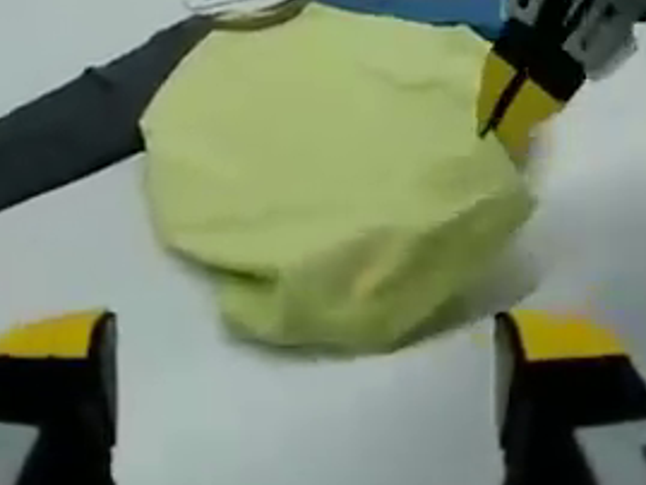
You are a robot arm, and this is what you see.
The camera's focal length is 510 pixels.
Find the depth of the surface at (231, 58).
17.1 inches.

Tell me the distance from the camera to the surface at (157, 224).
12.0 inches.

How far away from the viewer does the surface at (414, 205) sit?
11.5 inches.

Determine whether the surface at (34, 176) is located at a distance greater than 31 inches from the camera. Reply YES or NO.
NO.

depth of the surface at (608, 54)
8.3 inches.

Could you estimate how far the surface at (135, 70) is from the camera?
16.8 inches.

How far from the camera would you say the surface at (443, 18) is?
19.5 inches.

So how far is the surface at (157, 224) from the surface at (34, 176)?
4.5 inches.

